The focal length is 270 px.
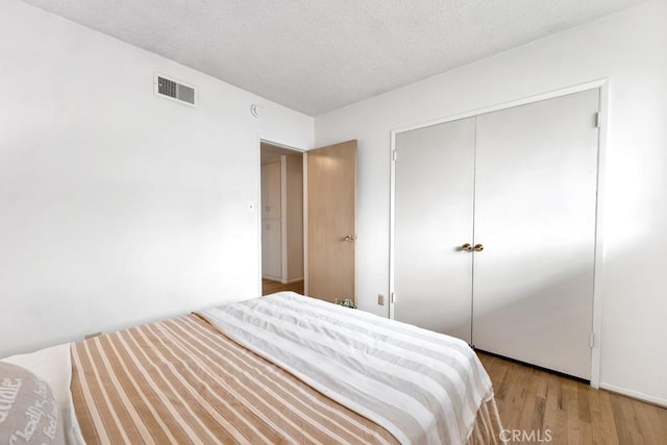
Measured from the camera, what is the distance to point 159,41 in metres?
2.00

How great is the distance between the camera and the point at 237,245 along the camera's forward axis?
2.73 m

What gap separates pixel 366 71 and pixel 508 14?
1075 millimetres

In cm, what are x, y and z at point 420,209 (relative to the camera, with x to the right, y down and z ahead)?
(85, -12, 264)

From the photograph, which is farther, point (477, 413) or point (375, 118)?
point (375, 118)

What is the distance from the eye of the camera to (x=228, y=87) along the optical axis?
263cm

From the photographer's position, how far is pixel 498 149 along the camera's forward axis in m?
2.21

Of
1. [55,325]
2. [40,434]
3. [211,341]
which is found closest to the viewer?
[40,434]

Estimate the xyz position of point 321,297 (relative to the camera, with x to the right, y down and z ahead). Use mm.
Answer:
(-148, 924, 3344)

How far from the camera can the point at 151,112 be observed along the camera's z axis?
2123 mm

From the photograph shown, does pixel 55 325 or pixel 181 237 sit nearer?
pixel 55 325

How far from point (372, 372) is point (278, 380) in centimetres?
34

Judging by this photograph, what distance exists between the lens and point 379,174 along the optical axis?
294cm

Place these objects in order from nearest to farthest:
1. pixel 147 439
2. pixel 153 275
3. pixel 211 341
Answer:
pixel 147 439 < pixel 211 341 < pixel 153 275

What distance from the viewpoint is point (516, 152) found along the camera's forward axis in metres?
2.13

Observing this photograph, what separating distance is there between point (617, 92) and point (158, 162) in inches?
130

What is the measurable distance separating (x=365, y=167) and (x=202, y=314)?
7.13 ft

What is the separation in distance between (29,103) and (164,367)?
1817 mm

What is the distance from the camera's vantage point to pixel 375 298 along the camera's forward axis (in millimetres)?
2988

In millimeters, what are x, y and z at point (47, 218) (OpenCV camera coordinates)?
(-1780, -26, 1688)

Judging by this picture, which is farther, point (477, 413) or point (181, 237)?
point (181, 237)

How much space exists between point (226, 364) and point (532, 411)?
181cm

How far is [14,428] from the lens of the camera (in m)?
0.53
